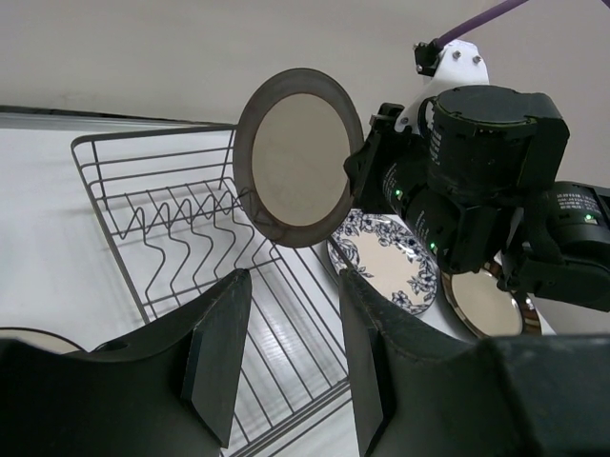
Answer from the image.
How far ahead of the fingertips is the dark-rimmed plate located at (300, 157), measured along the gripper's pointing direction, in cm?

28.9 centimeters.

